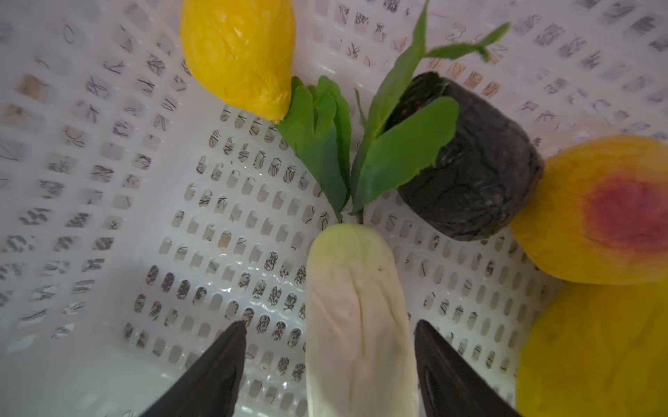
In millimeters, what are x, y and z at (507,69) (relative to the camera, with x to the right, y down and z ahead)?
(83, -59, 109)

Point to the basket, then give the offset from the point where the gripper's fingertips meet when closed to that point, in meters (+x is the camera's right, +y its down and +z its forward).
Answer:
(108,181), offset (-0.101, -0.060, 0.013)

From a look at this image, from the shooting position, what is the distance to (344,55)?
13.2cm

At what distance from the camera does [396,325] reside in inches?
3.70

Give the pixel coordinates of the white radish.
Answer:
[352,275]

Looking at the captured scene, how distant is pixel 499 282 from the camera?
147 mm

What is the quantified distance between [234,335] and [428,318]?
0.113 metres

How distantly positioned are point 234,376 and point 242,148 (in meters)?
0.105

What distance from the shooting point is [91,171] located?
100 mm

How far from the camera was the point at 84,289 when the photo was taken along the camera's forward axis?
0.115m

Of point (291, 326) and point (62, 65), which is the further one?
point (291, 326)

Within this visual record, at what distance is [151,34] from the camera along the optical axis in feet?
0.336

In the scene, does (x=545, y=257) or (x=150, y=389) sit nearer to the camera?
(x=545, y=257)

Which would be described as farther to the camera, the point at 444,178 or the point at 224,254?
the point at 224,254

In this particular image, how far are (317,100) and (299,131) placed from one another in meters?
0.017

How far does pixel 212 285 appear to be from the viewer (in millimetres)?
135

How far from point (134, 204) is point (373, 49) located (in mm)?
148

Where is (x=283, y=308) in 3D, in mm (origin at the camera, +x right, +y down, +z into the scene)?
(-28, 59, 139)

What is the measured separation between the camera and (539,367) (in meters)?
0.119
